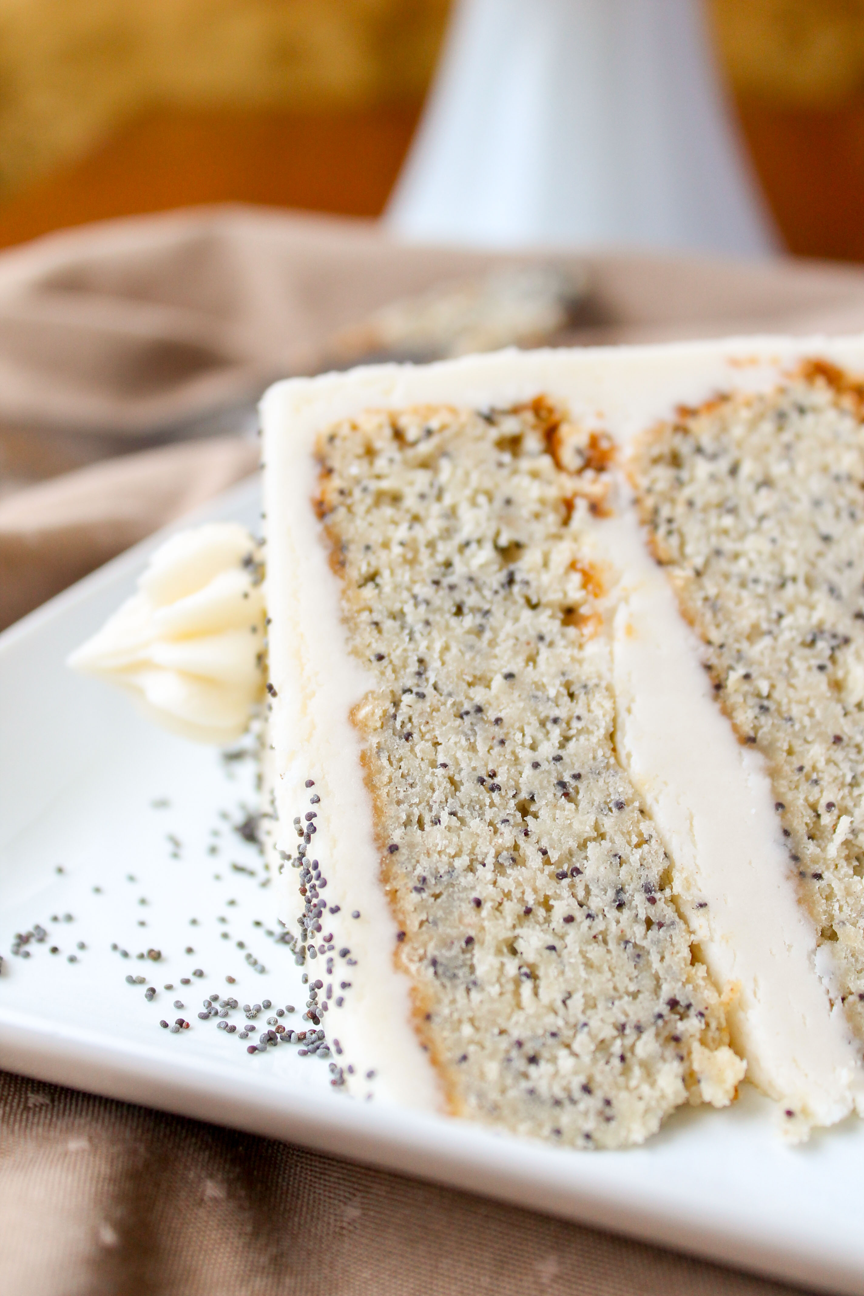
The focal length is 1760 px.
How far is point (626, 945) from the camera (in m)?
0.197
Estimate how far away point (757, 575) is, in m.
0.222
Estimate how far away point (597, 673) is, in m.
0.213
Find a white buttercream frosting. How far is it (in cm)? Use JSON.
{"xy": [190, 634], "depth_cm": 22.5}
